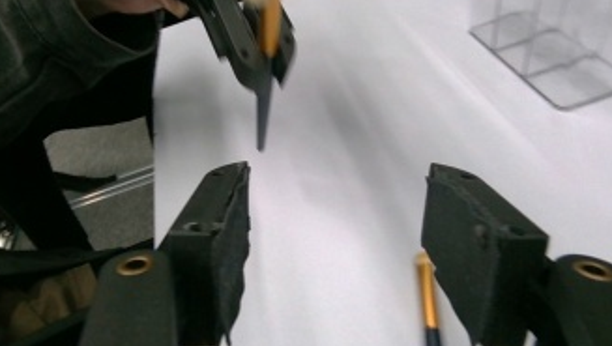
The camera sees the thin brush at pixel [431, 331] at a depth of 19.8 cm.
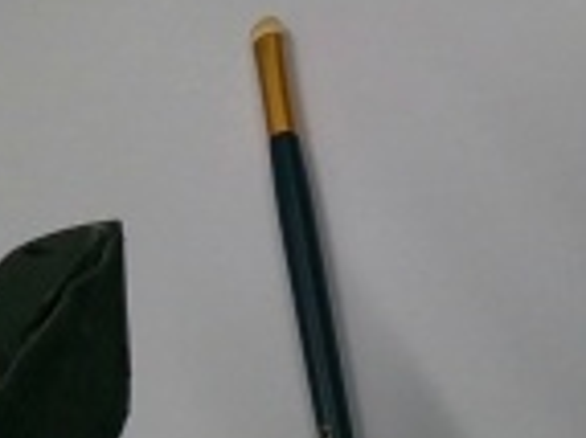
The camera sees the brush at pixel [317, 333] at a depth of 17.7 cm.
